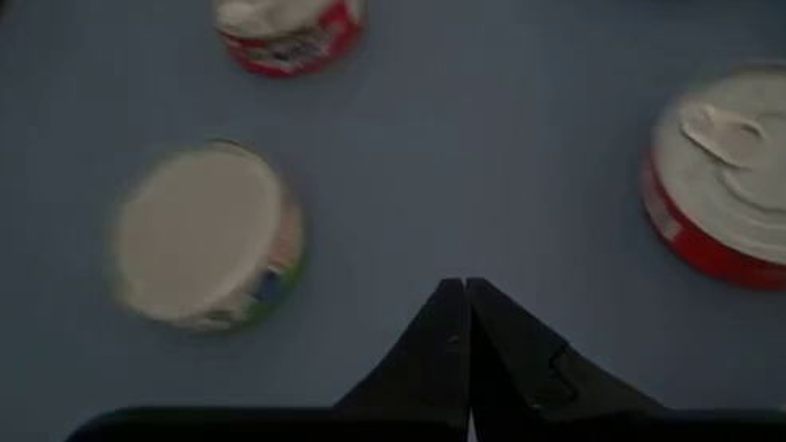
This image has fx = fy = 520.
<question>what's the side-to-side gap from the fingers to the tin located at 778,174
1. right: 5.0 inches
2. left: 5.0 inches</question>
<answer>1. right: 5.0 inches</answer>
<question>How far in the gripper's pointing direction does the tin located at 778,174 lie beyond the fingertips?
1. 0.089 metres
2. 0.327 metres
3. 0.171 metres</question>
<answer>1. 0.089 metres</answer>
